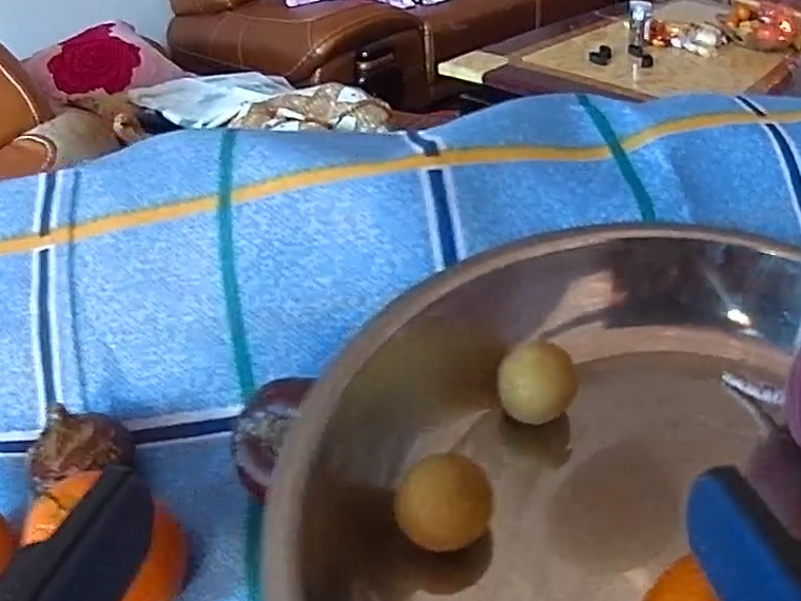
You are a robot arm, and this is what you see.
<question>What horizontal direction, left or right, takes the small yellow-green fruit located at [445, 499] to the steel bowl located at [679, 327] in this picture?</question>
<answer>right</answer>
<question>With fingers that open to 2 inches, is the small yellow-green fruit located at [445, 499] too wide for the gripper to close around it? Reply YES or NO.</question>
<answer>NO</answer>
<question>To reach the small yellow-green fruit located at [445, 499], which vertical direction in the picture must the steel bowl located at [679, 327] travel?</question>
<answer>down</answer>
